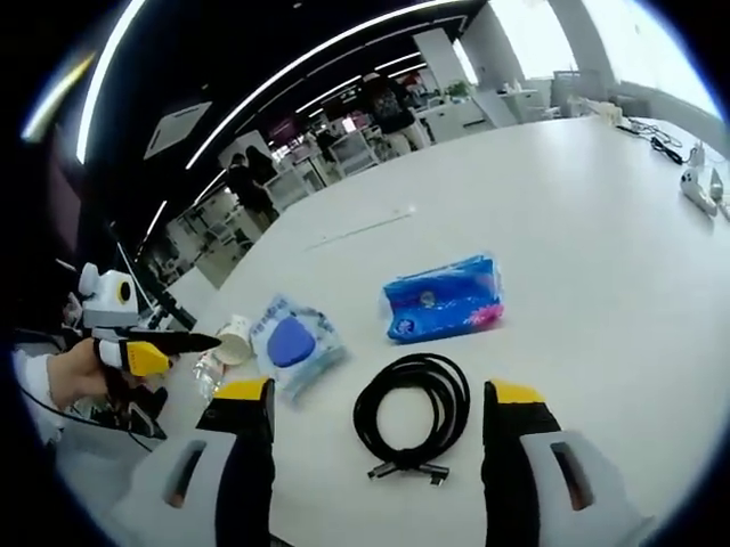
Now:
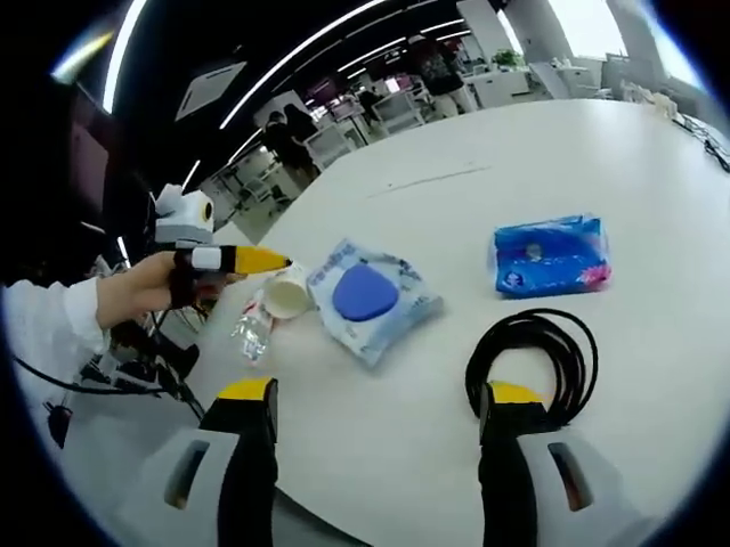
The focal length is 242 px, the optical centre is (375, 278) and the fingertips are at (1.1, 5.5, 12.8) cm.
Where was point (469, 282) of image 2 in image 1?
[371, 330]
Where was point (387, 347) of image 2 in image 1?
[301, 389]
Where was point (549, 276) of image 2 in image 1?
[436, 321]
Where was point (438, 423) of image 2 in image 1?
[337, 451]
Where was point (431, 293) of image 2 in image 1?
[337, 343]
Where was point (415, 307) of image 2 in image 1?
[324, 355]
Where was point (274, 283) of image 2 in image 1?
[222, 334]
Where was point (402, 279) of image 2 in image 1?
[318, 330]
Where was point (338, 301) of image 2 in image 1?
[270, 349]
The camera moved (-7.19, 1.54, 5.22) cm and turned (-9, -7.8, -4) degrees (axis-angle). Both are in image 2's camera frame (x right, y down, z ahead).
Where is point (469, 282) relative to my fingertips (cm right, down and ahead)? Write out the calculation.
Match in image 1: (371, 330)
Lens distortion: too large to triangulate
Estimated depth ~ 25.6 cm
Right of the camera ~ 10.5 cm
Down from the camera ~ 0.4 cm
Offset = (right, down, depth) - fingertips = (10.5, 0.4, 25.6) - (1.1, 5.5, 12.8) = (9.4, -5.1, 12.8) cm
Would closing now pinch that exact spot? no
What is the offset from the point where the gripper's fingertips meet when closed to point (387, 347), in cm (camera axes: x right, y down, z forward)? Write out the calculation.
Match in image 1: (301, 389)
Lens distortion: too large to triangulate
Estimated depth ~ 25.1 cm
Right of the camera ~ 1.3 cm
Down from the camera ~ 7.4 cm
Offset = (right, down, depth) - fingertips = (1.3, 7.4, 25.1) - (1.1, 5.5, 12.8) = (0.2, 1.9, 12.3) cm
Would closing now pinch that exact spot? no
